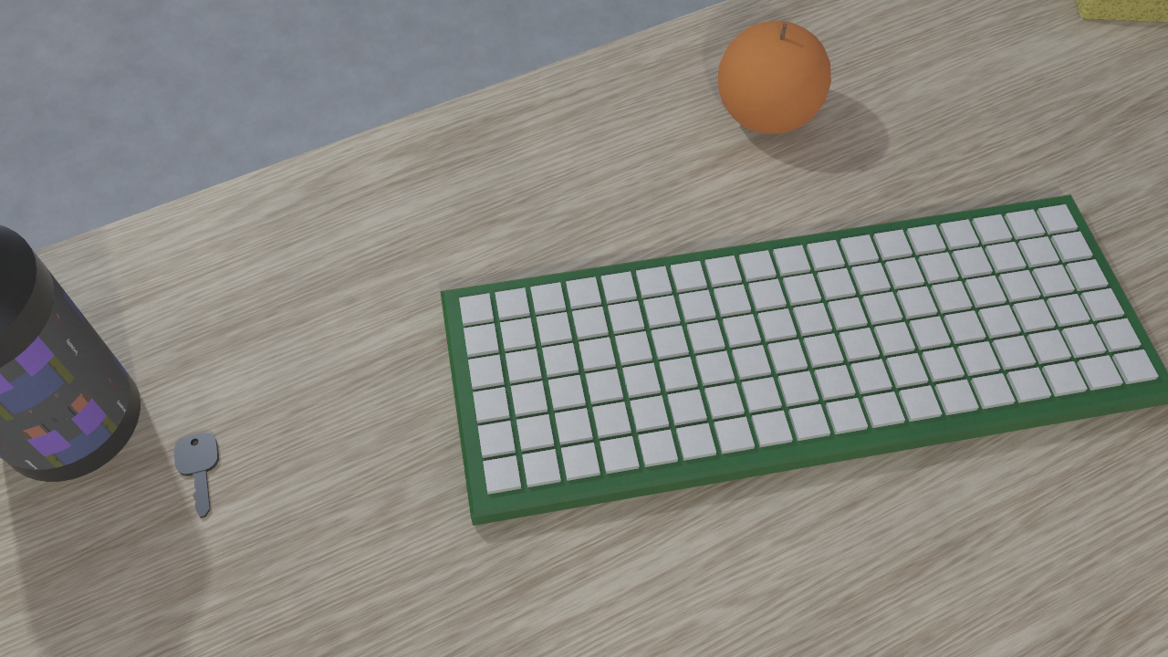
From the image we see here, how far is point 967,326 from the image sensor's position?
53.8 centimetres

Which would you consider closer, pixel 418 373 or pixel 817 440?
pixel 817 440

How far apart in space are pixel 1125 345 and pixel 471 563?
1.139 feet

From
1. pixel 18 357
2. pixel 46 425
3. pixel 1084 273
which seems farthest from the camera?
pixel 1084 273

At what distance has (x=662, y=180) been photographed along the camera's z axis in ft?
2.005

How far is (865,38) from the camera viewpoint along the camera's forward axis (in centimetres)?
67.2

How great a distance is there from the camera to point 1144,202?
602 millimetres

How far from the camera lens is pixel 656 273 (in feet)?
1.824

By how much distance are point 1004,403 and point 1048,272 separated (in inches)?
3.44

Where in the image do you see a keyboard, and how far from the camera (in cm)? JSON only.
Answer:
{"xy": [788, 356], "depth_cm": 52.9}

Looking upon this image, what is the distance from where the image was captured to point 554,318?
0.541 m

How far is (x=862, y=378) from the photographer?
0.522m

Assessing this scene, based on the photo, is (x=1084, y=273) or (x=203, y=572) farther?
(x=1084, y=273)

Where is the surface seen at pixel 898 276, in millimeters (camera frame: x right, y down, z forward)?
(167, -27, 554)

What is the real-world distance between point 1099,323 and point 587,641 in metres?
0.309

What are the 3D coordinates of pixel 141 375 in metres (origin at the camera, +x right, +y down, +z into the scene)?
(-0.230, 0.024, 0.543)

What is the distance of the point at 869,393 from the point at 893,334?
37 mm

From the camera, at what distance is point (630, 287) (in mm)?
551
